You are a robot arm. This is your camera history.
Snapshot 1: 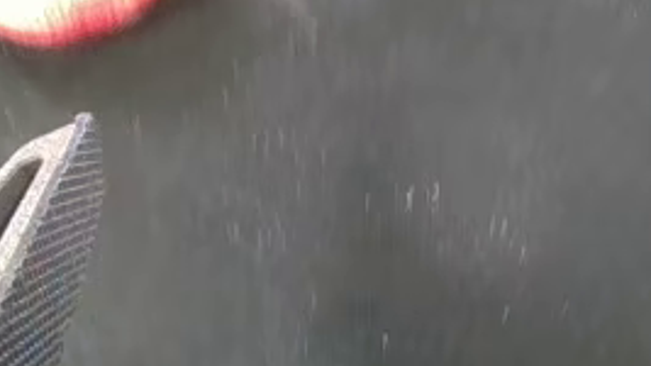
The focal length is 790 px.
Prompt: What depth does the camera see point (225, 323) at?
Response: ~19.6 cm

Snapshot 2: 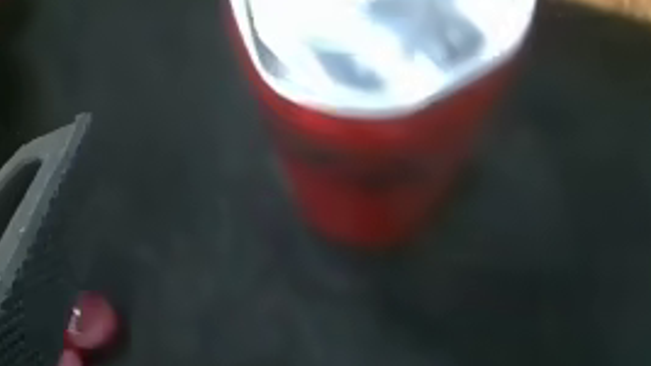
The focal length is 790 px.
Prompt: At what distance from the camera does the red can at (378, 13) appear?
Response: ~13.1 cm

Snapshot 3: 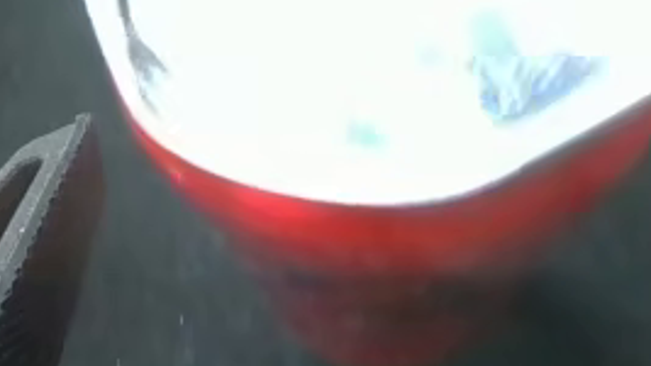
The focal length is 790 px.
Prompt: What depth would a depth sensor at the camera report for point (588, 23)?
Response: ~5.8 cm

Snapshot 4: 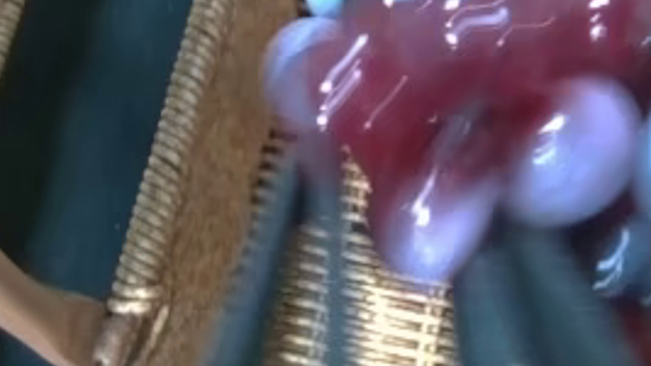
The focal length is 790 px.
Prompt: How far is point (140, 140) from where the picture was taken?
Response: ~25.6 cm

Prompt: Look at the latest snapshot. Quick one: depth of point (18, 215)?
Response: ~25.5 cm

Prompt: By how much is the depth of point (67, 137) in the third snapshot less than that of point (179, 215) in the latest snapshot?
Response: 6.5 cm

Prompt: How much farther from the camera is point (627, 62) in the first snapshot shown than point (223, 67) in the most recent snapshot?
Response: 3.5 cm

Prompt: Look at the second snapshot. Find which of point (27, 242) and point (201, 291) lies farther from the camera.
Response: point (201, 291)

